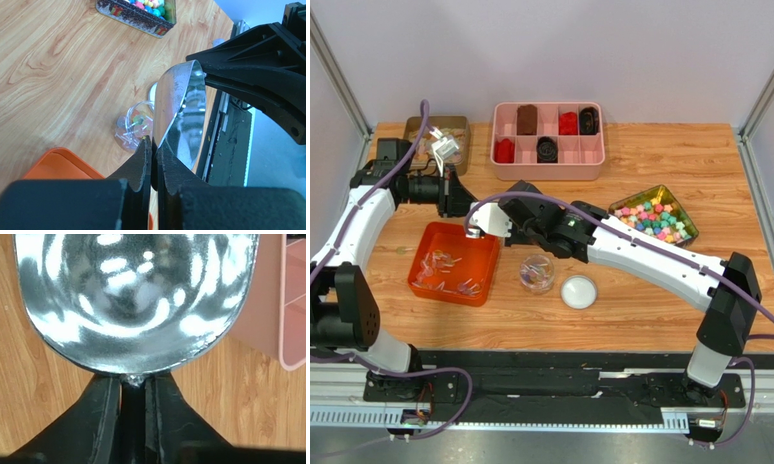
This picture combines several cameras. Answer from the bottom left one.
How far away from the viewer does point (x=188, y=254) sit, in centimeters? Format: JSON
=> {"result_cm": 10.7}
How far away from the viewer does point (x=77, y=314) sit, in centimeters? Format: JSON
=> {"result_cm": 10.9}
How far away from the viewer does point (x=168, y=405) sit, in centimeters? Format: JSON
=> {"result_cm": 10.3}
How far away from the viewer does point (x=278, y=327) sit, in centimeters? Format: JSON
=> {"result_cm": 42.4}
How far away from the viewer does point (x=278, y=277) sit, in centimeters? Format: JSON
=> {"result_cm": 40.1}
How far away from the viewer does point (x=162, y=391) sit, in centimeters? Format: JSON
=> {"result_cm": 11.3}
